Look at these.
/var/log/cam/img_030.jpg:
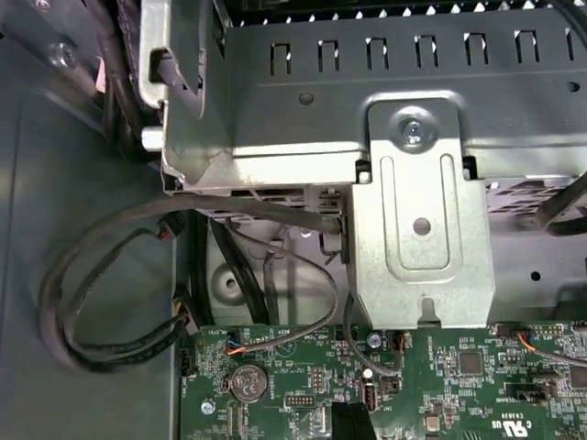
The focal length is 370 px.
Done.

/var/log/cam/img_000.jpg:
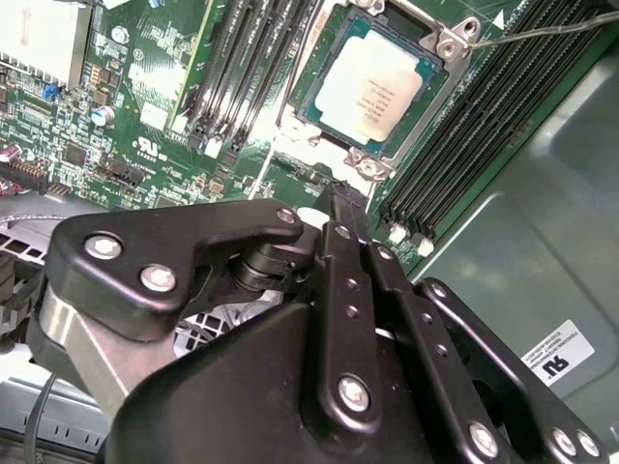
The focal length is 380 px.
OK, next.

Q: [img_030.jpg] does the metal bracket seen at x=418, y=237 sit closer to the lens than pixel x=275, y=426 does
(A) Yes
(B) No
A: A
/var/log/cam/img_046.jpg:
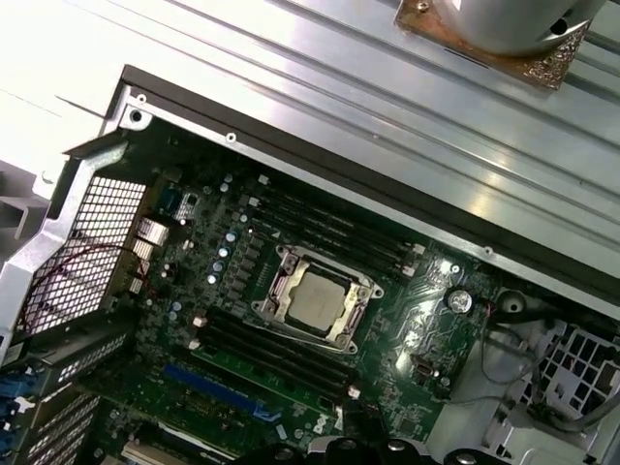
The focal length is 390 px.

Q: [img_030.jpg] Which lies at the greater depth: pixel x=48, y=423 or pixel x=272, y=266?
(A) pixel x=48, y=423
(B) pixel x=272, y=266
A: B
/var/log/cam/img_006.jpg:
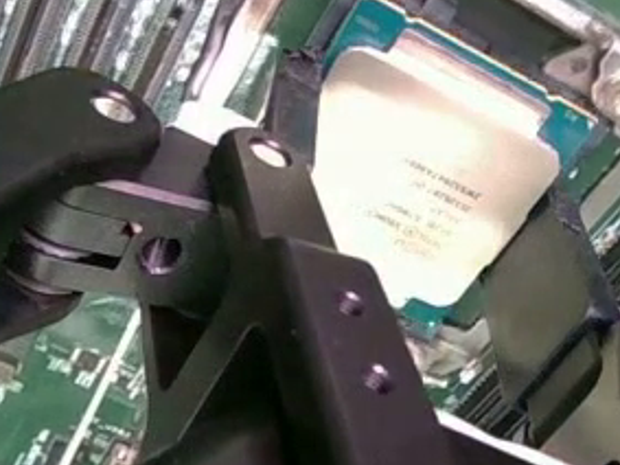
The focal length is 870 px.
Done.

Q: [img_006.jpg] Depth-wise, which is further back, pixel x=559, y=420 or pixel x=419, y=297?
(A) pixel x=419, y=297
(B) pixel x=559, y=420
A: A
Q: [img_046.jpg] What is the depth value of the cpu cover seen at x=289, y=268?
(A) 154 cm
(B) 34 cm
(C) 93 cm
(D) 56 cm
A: B
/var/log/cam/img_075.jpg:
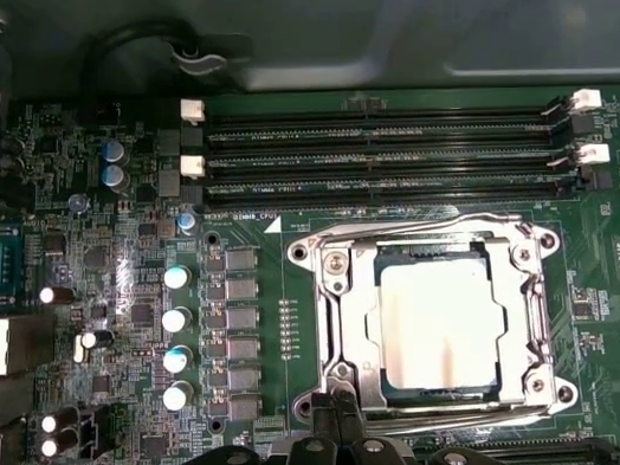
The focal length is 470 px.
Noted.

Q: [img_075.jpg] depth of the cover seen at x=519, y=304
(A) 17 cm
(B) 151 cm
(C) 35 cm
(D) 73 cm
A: A
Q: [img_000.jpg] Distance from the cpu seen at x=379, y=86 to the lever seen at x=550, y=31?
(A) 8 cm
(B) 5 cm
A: A
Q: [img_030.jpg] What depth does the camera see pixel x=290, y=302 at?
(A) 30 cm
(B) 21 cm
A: B
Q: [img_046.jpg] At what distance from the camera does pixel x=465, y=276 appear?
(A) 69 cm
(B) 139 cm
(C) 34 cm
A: C
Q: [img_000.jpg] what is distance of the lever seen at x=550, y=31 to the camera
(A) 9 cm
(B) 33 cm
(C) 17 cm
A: C
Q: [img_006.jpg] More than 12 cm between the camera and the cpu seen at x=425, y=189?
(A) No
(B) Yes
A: B
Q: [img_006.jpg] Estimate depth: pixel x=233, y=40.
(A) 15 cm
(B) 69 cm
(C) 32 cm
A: A
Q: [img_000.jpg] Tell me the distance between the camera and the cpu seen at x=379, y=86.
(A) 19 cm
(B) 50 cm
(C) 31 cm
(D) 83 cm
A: A
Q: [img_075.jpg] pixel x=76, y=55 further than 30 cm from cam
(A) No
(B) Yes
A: A
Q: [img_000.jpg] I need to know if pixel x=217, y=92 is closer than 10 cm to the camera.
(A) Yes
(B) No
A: B
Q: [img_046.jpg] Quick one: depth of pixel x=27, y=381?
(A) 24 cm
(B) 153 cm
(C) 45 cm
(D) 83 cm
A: A
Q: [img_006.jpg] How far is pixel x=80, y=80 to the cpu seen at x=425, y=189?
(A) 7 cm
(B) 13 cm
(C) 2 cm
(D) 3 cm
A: A
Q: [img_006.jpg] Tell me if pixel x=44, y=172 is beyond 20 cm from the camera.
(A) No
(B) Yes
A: A
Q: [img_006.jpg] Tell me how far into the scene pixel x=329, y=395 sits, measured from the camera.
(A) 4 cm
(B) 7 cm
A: B
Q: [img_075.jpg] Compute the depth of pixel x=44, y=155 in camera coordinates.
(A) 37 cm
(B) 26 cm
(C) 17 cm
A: C
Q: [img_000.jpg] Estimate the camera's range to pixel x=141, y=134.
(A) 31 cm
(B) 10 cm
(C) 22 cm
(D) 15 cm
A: C
